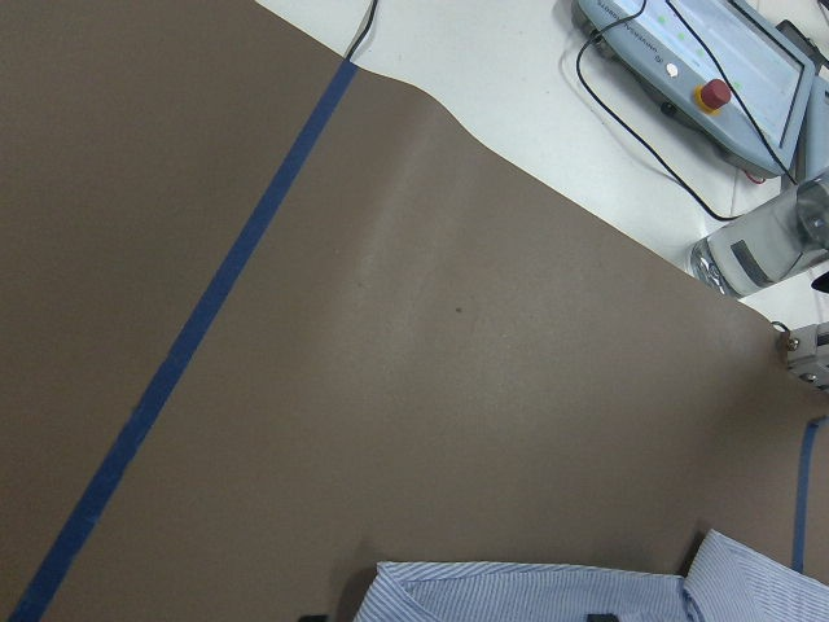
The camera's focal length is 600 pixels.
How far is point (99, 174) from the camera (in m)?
0.291
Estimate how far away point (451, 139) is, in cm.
38.4
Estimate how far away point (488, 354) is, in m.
0.347
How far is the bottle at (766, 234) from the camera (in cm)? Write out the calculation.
True span ≈ 6.6 cm
Opposite edges: (754, 210), (789, 277)
Span in pixels = √((789 − 754)² + (277 − 210)²) = 76 px
Depth = focal length × true span ÷ span in pixels = 600 × 6.6 ÷ 76 = 52.1 cm
